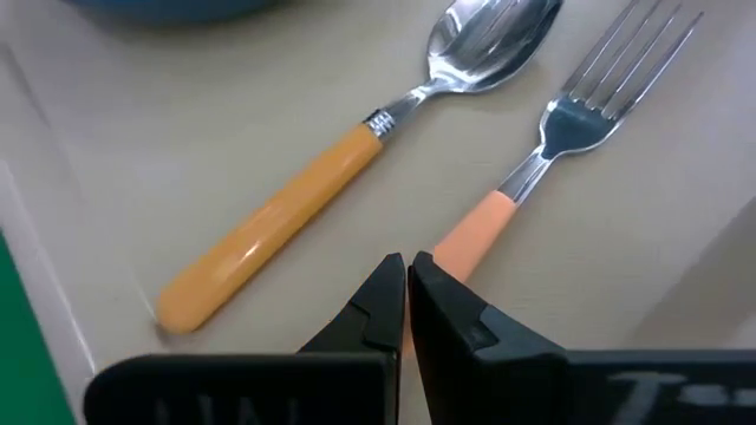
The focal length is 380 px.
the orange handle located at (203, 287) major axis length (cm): 10.5
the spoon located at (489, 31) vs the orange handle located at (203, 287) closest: orange handle
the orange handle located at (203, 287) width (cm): 1.6
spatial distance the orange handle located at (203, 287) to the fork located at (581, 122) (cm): 15.4
